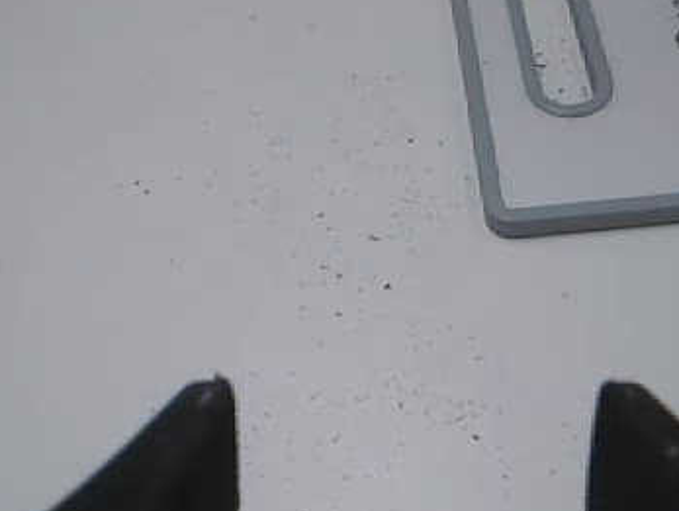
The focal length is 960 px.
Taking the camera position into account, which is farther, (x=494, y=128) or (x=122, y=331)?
(x=494, y=128)

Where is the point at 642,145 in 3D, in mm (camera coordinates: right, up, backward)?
(133, 48, -413)

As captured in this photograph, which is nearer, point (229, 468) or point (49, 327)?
point (229, 468)

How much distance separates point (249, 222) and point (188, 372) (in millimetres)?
74

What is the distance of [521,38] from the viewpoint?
0.460 m

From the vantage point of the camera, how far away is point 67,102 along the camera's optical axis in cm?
47.7

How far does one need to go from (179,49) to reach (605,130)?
21.8cm

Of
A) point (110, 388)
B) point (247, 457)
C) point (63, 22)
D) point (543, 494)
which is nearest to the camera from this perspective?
point (543, 494)

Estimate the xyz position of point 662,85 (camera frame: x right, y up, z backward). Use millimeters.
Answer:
(149, 78, -431)

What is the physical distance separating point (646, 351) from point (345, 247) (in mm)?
129

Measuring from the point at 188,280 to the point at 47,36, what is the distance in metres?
0.184

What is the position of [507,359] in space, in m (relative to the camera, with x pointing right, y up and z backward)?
(0.065, -0.040, -0.367)

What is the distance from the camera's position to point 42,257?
0.422m

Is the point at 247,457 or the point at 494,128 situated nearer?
the point at 247,457

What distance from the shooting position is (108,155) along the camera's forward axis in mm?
453

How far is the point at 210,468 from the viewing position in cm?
10.7

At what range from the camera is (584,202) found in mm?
399

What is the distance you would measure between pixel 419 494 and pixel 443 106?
188 mm

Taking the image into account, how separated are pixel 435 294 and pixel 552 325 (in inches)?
1.90

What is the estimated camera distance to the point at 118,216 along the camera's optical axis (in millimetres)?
431

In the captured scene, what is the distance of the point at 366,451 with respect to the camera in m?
0.353

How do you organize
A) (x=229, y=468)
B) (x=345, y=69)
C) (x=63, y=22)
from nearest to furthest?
(x=229, y=468)
(x=345, y=69)
(x=63, y=22)

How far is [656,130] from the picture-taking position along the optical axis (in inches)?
16.41
